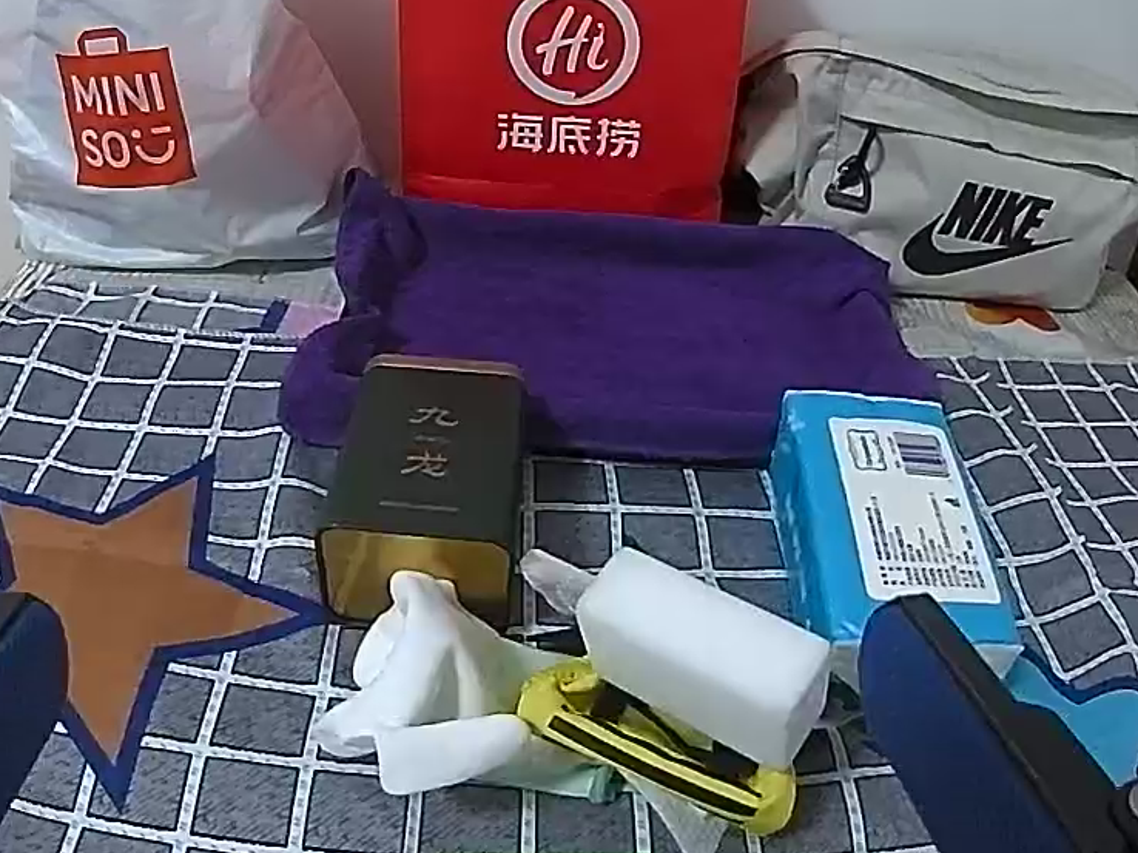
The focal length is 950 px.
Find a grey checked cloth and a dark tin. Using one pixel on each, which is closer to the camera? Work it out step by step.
Grey checked cloth: pixel (236, 819), depth: about 31.6 cm
Dark tin: pixel (429, 495), depth: about 38.5 cm
Comparison: 31.6 < 38.5
Closer: grey checked cloth
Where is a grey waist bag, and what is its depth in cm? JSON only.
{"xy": [961, 164], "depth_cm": 60.1}
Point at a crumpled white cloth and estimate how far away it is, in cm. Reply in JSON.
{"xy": [429, 688], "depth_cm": 31.1}
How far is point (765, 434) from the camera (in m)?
0.477
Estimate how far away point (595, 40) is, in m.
0.593
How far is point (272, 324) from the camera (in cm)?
58.7
